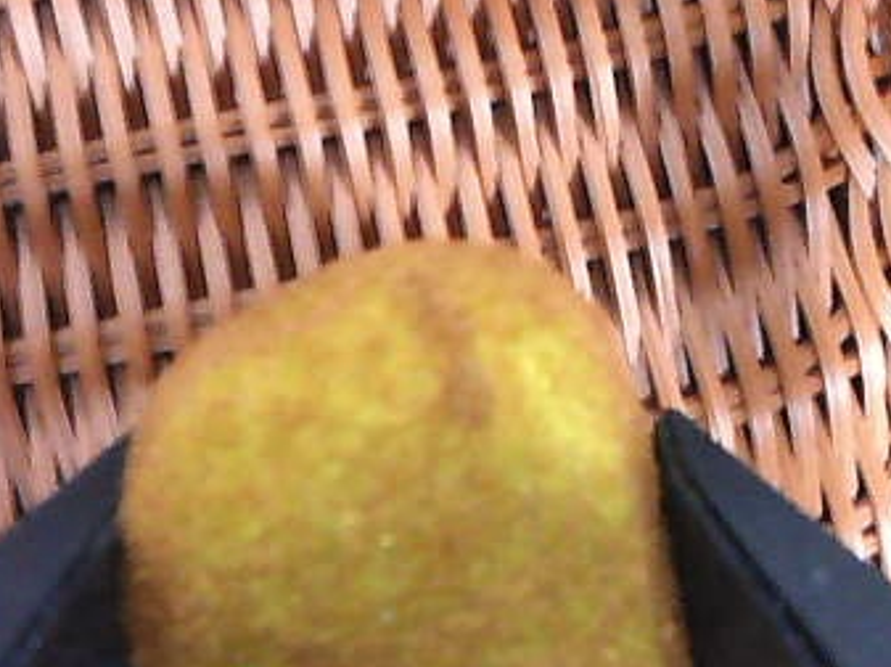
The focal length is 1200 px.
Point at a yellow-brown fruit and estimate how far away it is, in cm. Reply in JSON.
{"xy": [413, 517], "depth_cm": 9.6}
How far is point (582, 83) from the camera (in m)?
0.151
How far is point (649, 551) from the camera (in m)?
0.100
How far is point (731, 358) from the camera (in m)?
0.150
